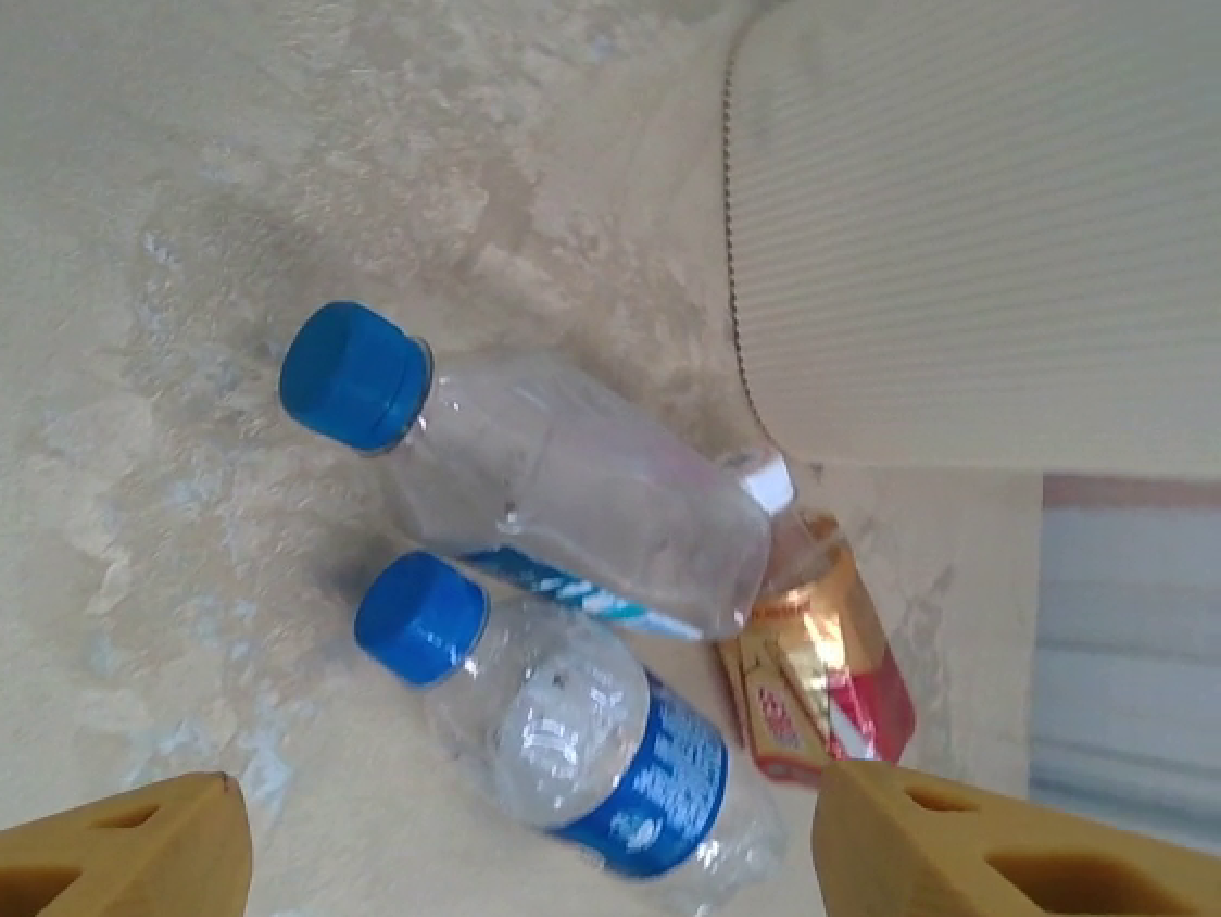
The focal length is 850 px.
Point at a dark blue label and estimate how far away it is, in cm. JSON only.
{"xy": [648, 826], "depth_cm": 22.9}
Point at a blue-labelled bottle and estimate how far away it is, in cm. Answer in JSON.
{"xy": [533, 476], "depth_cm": 20.3}
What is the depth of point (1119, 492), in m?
0.63
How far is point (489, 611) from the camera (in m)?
0.22
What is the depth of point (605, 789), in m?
0.22
